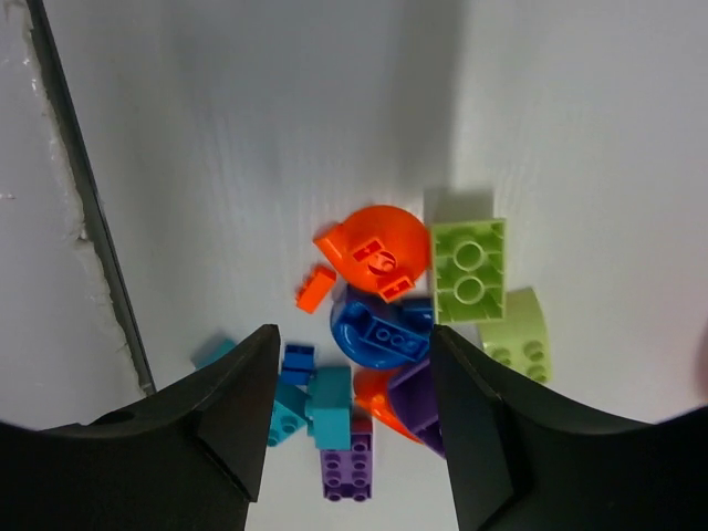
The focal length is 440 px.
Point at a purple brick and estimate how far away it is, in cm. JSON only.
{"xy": [347, 469], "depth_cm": 26.5}
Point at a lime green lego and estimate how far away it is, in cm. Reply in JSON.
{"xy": [468, 249], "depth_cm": 19.1}
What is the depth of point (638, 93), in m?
0.174
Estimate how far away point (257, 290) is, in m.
0.223
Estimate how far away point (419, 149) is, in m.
0.187
